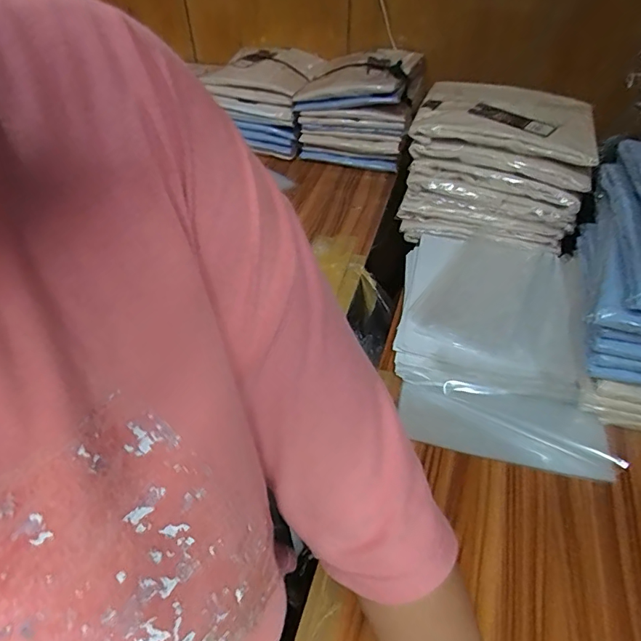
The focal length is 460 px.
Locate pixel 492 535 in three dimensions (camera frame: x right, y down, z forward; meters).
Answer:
(0.170, 0.212, 0.452)

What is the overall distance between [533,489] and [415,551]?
279 millimetres

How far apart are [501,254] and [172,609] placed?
69.9 centimetres

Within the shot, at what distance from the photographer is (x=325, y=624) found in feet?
1.299

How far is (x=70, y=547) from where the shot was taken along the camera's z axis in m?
0.145

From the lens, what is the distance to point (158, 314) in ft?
0.527

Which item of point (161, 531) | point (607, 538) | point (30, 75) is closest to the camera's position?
point (30, 75)

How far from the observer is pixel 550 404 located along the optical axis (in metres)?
0.536

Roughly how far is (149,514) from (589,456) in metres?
0.477

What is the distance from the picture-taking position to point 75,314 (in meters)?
0.146

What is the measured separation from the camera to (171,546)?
16.9 centimetres

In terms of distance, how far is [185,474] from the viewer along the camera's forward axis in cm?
17.1

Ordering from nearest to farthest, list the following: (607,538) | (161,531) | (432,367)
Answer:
1. (161,531)
2. (607,538)
3. (432,367)

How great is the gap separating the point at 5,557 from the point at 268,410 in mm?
105

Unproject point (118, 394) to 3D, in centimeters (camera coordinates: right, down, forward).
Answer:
(-6.8, 2.5, 15.5)

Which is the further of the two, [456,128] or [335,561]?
[456,128]

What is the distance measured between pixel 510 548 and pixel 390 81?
2.562 ft

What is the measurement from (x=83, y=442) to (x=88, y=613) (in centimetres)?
5.9

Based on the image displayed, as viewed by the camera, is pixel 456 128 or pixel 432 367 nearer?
pixel 432 367

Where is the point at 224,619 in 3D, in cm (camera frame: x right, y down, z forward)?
(-3.9, 12.0, 18.4)

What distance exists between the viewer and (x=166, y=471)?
168 mm

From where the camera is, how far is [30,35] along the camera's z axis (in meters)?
0.143
